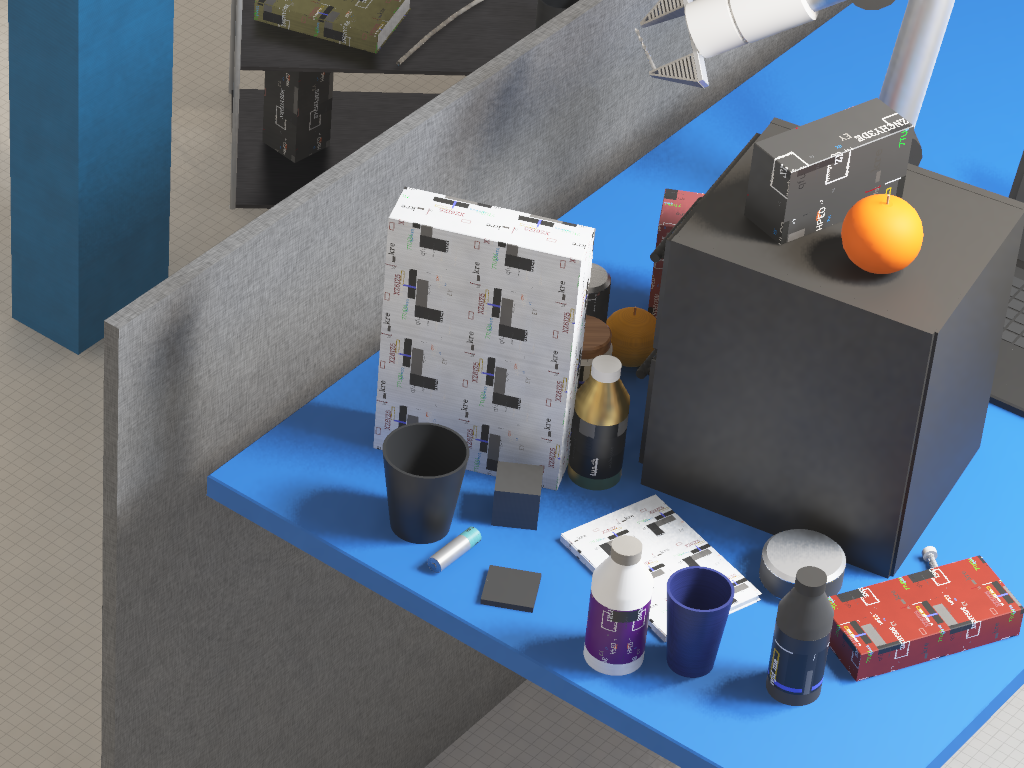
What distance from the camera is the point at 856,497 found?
12.275 ft

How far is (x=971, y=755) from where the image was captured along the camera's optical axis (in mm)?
4949

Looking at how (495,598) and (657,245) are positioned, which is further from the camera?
(657,245)

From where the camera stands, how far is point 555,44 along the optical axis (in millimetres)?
4286

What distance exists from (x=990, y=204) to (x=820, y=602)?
18.82 inches

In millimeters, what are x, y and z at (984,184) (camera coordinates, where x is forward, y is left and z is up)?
(4338, -551, 233)

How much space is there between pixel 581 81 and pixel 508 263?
0.734m

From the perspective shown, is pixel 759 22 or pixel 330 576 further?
pixel 330 576

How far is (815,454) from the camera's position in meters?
3.736

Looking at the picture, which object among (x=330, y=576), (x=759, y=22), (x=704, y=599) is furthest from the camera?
(x=330, y=576)

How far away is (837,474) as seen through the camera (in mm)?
3736

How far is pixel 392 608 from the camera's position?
15.012 ft

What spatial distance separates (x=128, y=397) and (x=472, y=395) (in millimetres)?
362

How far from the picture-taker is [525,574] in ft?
12.253

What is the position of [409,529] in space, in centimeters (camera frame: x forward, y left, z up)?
(375.6, 10.4, -14.7)

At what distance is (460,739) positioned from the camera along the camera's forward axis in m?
4.901

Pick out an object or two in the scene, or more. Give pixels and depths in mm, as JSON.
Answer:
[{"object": "box", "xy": [483, 328], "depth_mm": 3747}, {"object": "tile", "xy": [511, 588], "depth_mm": 3717}]

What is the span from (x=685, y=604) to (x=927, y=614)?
0.245m
